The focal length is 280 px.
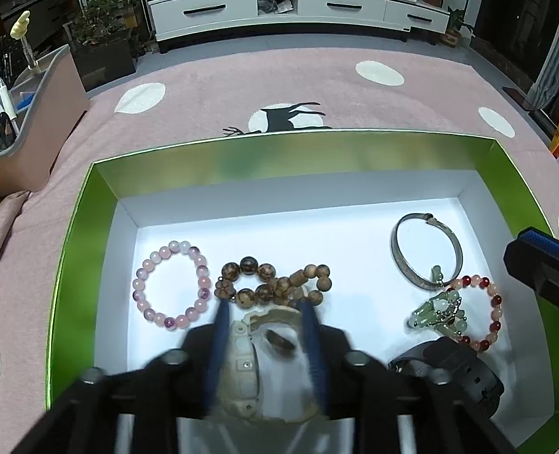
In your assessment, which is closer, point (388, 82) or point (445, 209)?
point (445, 209)

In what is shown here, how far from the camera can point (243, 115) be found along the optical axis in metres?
0.27

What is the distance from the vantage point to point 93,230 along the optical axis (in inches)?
5.05

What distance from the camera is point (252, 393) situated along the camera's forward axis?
0.10 metres

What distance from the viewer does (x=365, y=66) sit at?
33.6 cm

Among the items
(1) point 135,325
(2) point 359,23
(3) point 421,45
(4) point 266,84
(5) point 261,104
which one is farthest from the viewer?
(3) point 421,45

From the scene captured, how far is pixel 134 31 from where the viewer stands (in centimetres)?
119.5

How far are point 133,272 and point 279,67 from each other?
0.30 m

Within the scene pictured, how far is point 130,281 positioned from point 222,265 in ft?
0.21

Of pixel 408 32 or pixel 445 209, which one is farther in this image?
pixel 408 32

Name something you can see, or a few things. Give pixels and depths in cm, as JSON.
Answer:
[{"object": "cream watch", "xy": [242, 373], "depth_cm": 10.6}, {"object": "green box", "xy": [83, 237], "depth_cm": 11.8}]

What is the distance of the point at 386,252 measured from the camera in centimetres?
18.3

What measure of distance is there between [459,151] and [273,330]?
0.559 ft

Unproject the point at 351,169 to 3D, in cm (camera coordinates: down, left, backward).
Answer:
(-3.6, -4.5, -16.6)

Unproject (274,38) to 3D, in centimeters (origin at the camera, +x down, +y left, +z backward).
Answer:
(-112.9, 1.4, -139.3)

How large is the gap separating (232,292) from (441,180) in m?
0.17

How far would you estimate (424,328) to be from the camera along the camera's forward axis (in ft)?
0.51

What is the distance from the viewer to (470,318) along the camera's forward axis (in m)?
0.15
